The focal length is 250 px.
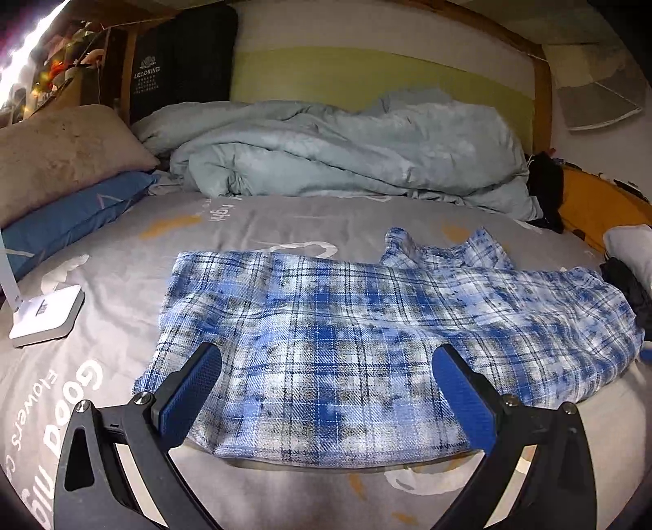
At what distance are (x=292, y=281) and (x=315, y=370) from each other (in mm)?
105

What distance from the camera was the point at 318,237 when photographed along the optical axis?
404mm

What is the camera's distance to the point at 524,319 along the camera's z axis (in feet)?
0.554

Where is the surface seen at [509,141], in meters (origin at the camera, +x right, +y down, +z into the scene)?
(0.554, -0.392, 0.517)

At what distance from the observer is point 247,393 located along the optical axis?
136 mm

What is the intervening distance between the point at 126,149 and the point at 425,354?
894 millimetres

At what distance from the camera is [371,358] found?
147 mm

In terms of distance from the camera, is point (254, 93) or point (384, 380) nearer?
point (384, 380)

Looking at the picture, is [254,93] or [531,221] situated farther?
[254,93]

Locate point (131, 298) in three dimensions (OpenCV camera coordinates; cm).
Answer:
(-22.2, 3.0, 22.5)

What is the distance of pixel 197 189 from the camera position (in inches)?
24.16

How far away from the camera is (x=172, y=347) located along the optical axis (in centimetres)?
13.2

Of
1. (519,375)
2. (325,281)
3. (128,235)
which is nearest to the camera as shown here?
(519,375)

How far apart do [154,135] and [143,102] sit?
388mm

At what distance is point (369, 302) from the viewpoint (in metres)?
0.210

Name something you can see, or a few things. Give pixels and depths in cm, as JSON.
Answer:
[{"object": "rumpled duvet", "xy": [345, 151], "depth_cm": 55.3}, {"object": "blue plaid shirt", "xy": [367, 346], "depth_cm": 15.5}, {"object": "bed", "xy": [122, 252], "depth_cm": 32.4}, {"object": "headboard", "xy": [367, 78], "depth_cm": 76.4}]

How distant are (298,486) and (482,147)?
0.777 m

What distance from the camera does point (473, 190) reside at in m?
0.583
